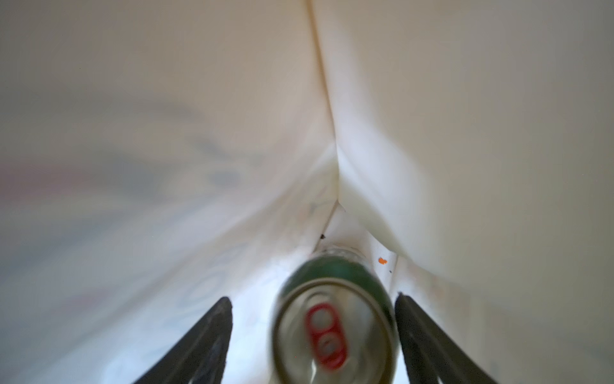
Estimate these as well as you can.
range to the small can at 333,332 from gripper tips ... 1.2 centimetres.
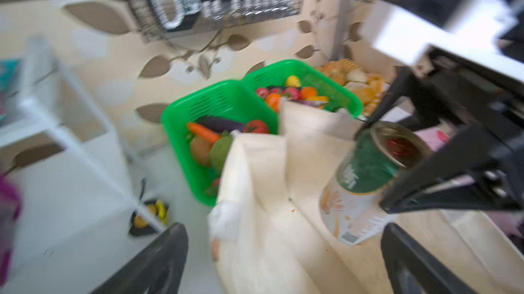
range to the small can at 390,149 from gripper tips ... 10.8 centimetres.
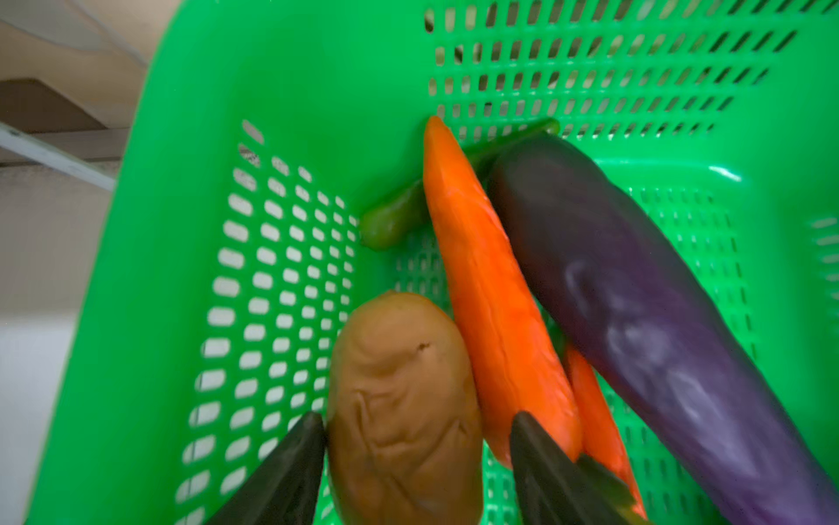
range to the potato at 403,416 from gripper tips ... 1.7 centimetres.
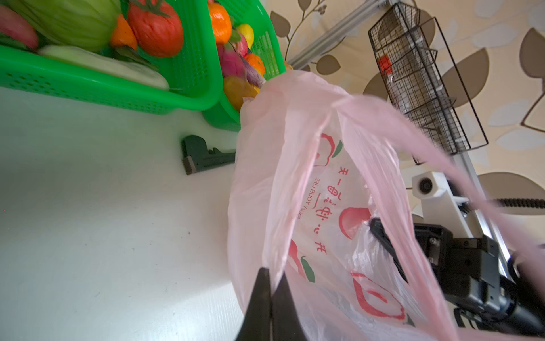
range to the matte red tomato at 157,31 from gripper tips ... 33.4 centimetres.
